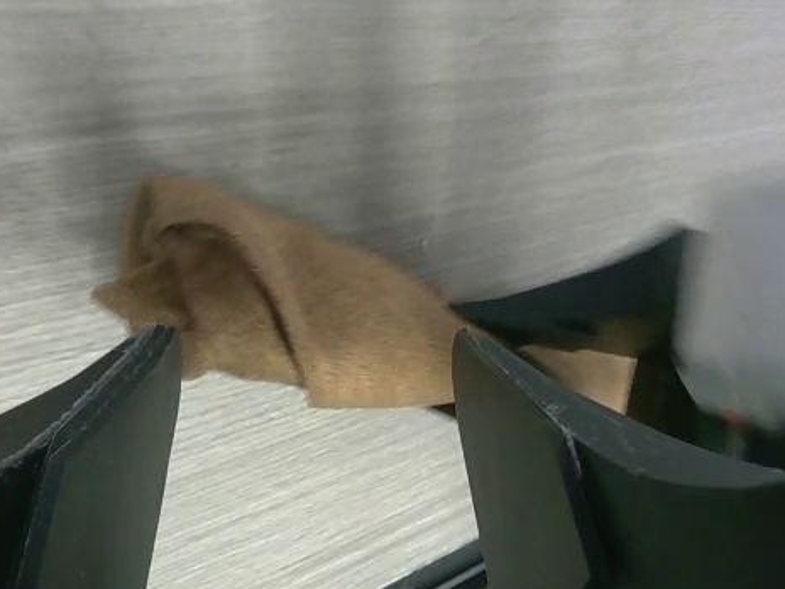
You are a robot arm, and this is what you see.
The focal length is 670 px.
my fingertips and the tan-brown napkin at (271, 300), less than 2 centimeters apart?
Answer: No
